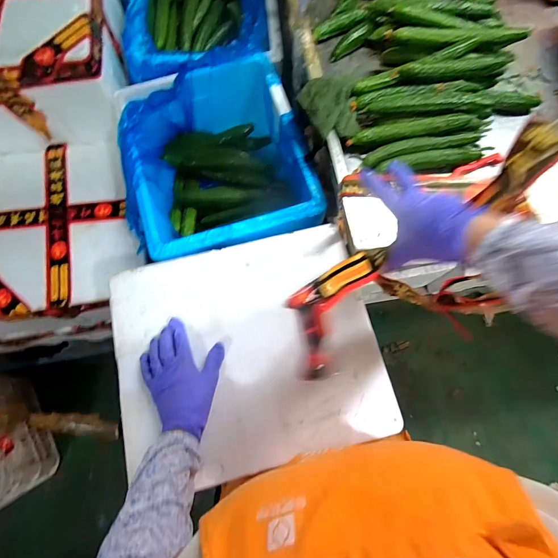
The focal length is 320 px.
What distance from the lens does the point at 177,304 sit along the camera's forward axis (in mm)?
582

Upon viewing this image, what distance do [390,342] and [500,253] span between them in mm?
1104

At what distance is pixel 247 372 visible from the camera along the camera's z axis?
1.778ft

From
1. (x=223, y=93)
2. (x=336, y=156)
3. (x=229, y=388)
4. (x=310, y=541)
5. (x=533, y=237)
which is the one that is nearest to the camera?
(x=310, y=541)

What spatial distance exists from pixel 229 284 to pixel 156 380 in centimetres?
20.0

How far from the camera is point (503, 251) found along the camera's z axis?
30.6 cm

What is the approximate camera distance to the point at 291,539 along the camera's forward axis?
8.14 inches

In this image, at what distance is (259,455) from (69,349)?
105.0cm

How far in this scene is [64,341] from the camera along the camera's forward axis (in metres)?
1.21

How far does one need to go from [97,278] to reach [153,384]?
1.378ft

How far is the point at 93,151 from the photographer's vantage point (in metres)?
0.84

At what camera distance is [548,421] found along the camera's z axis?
1232 mm

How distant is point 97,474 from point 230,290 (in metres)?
1.12

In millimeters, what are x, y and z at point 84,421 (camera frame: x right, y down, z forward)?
(-763, 560, 1272)

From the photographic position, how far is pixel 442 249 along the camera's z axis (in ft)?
1.17

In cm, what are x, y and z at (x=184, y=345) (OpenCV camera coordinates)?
(-15.9, 11.1, 54.4)

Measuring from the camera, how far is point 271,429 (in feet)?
1.69

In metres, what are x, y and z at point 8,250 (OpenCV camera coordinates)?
(-0.664, -0.070, 0.797)

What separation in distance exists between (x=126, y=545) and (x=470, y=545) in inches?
13.27

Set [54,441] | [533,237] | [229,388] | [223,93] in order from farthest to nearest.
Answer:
[54,441], [223,93], [229,388], [533,237]

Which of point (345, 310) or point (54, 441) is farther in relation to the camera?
point (54, 441)

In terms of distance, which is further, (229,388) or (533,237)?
(229,388)

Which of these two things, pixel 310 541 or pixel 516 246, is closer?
pixel 310 541
